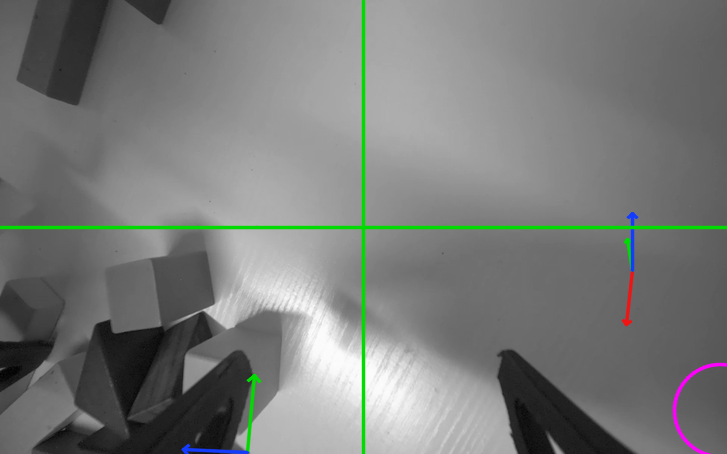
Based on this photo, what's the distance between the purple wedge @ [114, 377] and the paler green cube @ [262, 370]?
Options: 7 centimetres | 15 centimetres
7 centimetres
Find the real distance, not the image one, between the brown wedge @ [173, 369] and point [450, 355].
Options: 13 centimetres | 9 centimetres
13 centimetres
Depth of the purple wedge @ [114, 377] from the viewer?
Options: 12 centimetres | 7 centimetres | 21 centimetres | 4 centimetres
12 centimetres
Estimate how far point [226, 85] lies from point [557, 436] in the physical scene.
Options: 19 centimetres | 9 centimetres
19 centimetres
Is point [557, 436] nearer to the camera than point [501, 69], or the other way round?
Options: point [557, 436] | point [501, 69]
point [557, 436]
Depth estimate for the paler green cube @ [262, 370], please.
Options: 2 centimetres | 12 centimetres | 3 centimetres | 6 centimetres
12 centimetres
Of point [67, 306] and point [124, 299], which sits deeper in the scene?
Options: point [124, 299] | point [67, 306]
point [67, 306]
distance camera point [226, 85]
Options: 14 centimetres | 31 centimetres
14 centimetres
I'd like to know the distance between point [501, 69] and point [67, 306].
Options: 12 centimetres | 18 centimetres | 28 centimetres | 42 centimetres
28 centimetres
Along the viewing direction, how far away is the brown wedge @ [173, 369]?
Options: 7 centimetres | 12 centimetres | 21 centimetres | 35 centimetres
12 centimetres
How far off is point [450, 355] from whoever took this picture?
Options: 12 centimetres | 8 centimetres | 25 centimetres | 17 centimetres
12 centimetres
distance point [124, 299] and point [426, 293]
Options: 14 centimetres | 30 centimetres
14 centimetres
